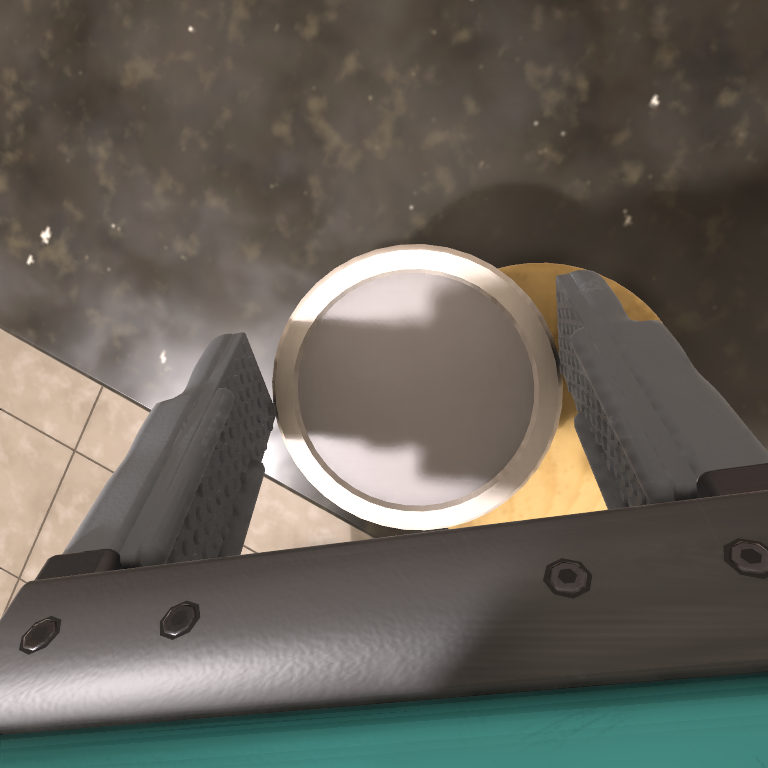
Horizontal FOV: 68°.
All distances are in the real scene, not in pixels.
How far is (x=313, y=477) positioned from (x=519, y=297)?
0.076 meters

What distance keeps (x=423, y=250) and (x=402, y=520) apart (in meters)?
0.076

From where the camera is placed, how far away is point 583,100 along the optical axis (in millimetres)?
193

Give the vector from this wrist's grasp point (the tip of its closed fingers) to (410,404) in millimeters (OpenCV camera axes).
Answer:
(2, 15, 5)

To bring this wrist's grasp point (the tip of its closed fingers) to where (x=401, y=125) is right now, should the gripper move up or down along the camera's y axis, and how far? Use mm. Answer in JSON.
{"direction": "up", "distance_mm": 82}

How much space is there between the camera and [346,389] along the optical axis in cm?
16.0

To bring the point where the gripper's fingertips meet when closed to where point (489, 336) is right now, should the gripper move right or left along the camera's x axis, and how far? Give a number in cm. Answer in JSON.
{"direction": "right", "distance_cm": 2.3}

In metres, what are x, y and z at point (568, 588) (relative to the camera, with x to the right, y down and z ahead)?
(0.019, 0.021, 0.057)

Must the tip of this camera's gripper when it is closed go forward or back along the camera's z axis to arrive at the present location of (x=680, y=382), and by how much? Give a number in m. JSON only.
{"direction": "back", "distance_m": 0.058}

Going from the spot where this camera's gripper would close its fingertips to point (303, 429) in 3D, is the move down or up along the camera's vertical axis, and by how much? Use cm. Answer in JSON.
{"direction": "down", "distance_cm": 2.2}

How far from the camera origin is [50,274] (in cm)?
22.5

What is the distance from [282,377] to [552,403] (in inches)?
2.93

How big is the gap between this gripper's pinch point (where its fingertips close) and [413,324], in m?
0.007

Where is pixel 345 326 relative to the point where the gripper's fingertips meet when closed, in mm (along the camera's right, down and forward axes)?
(-16, -7, 4)

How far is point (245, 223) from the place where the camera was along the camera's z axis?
8.37 inches

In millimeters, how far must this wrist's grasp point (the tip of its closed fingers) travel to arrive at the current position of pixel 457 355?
15

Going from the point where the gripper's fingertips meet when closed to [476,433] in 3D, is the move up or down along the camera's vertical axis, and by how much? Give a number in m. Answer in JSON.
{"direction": "down", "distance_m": 0.023}

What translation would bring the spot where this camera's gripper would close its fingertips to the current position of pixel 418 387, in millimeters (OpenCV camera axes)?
(4, 10, 4)

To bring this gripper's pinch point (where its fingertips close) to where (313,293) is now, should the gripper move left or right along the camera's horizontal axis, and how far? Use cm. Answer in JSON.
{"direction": "left", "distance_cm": 2.5}

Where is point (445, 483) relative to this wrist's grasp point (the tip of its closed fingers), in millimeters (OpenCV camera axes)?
(12, 38, 8)
